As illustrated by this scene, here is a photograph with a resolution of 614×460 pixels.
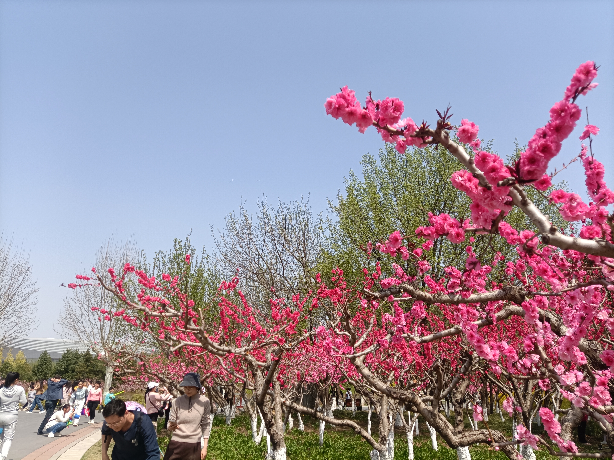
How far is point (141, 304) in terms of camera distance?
730 cm

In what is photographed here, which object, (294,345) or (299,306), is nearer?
(294,345)

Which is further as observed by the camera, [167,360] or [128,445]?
[167,360]

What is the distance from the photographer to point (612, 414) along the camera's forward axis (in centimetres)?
387

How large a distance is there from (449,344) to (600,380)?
7455 millimetres

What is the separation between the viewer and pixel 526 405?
302 inches

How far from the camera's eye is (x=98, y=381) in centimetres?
3123

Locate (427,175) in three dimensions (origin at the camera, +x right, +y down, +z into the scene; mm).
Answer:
(4944, -2214, 15704)

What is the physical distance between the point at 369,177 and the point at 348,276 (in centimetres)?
445

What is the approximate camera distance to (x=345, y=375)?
9038mm

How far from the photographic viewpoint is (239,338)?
10.9 meters

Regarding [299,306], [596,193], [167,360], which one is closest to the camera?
[596,193]

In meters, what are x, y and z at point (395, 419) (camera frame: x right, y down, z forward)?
(3.94, 8.45, 17.03)

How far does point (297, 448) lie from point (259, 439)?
159 cm

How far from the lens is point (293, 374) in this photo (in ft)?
44.9

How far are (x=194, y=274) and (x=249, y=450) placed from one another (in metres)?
9.94

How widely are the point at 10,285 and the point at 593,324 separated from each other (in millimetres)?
24449

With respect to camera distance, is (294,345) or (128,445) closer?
(128,445)

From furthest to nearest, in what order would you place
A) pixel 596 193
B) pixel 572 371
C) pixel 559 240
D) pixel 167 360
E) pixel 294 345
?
pixel 167 360, pixel 294 345, pixel 572 371, pixel 596 193, pixel 559 240

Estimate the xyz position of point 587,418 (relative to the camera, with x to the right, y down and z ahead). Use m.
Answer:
(9.88, 6.64, 13.48)

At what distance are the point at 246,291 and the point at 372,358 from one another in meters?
9.37

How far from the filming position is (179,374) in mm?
14623

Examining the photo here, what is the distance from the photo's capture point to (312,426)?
1662cm
